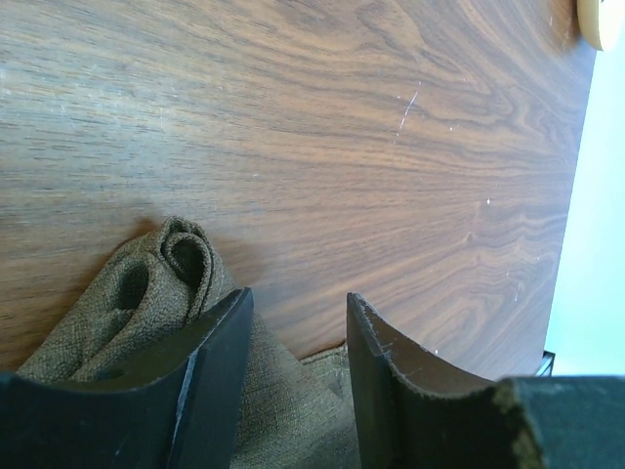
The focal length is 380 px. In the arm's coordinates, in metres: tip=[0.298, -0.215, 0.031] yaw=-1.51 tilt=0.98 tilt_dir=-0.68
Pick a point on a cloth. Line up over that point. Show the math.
Cloth: pixel (166, 277)
Spot straight below the gripper: (262, 288)
Gap right in the picture: about -0.048 m
Gap up in the picture: about 0.018 m
Picture right, in the arm's axes = (cos(yaw), sin(yaw)) = (cos(-1.51), sin(-1.51)) = (0.061, -0.998)
Picture up, in the arm's axes = (-sin(yaw), cos(yaw)) = (0.998, 0.061)
Move = gap right * picture right + gap up * picture up = -0.048 * (0.061, -0.998) + 0.018 * (0.998, 0.061) = (0.015, 0.049) m
Goal = tip + move = (0.298, -0.215) + (0.015, 0.049) = (0.313, -0.166) m
Distance to move = sqrt(0.015^2 + 0.049^2) = 0.051 m
Lined up before the move (within 0.02 m)? 0.051 >= 0.02, so no
